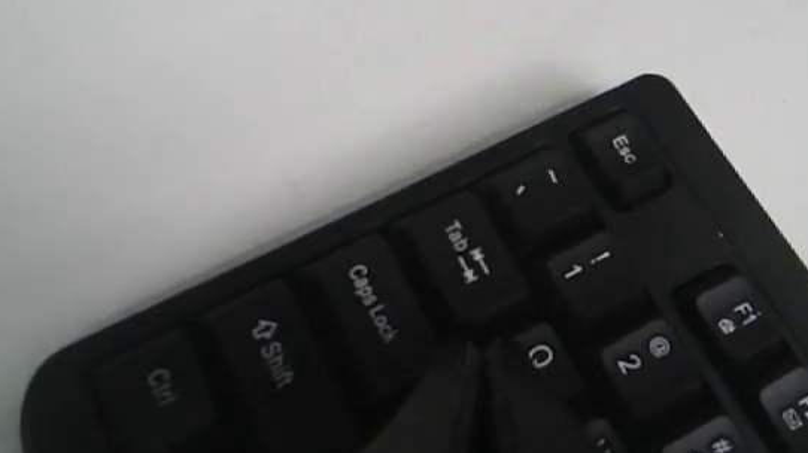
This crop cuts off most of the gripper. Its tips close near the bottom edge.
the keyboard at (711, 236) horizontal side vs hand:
Right
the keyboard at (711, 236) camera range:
5.6 inches
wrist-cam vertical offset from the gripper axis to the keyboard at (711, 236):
Up 0.9 inches
